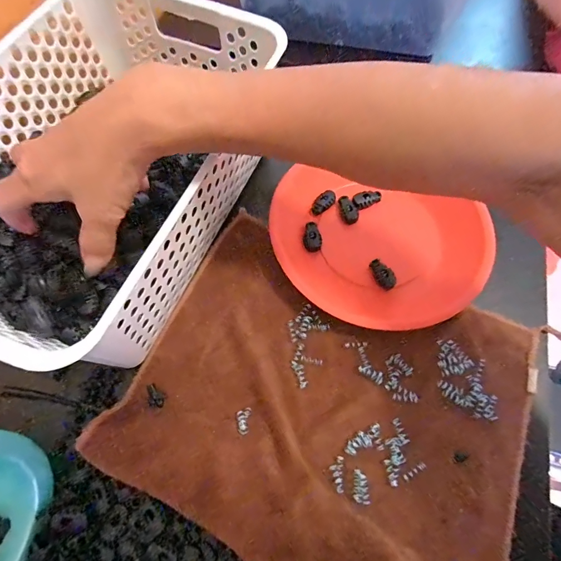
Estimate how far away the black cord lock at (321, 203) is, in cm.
35.2
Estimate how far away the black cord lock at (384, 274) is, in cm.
32.1
